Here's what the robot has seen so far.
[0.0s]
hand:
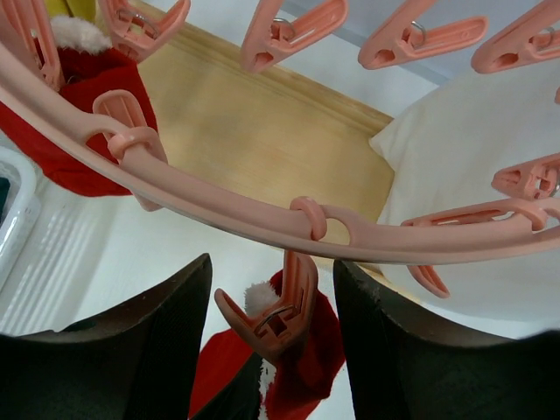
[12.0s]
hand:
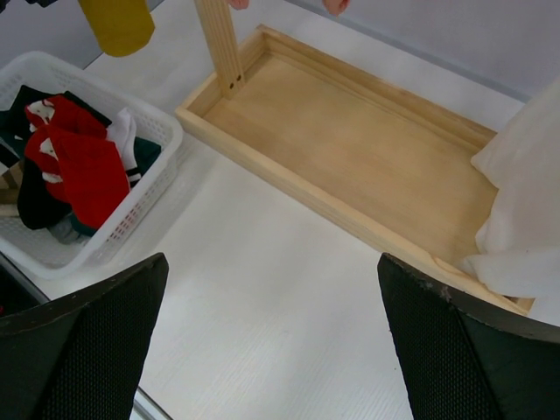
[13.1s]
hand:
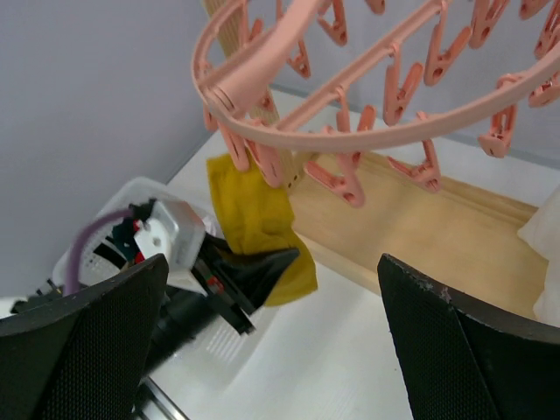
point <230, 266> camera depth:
30.3cm
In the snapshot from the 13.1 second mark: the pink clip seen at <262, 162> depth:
27.0cm
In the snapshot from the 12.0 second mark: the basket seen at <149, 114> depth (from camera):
49.3cm
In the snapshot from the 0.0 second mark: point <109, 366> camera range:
5.7cm
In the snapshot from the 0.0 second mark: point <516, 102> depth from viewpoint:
27.4cm
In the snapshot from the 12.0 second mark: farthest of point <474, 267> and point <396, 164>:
point <396, 164>
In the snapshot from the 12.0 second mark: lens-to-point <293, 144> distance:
56.8cm
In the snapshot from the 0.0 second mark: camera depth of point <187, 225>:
47.5cm
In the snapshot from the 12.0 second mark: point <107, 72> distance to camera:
66.9cm
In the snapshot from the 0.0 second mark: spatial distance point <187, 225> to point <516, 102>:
39.2cm
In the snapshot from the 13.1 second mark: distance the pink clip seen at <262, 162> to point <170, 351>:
18.4cm
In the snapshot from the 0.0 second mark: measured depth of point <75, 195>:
45.9cm
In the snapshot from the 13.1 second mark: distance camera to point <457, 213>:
60.6cm
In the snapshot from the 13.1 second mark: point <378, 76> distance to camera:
72.7cm
